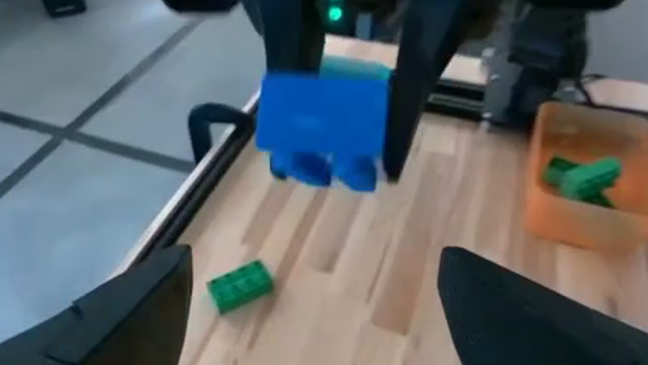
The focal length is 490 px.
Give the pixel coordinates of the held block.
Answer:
(321, 131)

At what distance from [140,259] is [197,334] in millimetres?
113

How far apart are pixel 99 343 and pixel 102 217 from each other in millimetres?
1928

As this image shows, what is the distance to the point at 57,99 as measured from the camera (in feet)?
7.875

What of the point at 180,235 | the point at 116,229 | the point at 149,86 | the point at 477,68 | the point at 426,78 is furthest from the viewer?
the point at 149,86

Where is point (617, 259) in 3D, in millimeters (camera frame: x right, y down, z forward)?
(319, 84, 558)

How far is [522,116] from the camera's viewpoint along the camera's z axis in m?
0.714

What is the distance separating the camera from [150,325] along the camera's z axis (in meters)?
0.076

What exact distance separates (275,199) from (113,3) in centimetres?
328.7

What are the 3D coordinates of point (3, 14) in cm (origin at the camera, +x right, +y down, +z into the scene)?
(-221.0, -116.2, 315.1)

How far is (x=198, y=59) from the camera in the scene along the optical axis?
2726mm

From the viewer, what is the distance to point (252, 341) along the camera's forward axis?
1.547 feet

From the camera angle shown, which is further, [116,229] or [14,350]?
[116,229]

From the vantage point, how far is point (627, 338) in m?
0.071

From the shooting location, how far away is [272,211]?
0.602 m

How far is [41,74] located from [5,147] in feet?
2.189

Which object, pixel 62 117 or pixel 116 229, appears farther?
pixel 62 117

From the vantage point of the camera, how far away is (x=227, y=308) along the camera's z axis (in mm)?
490
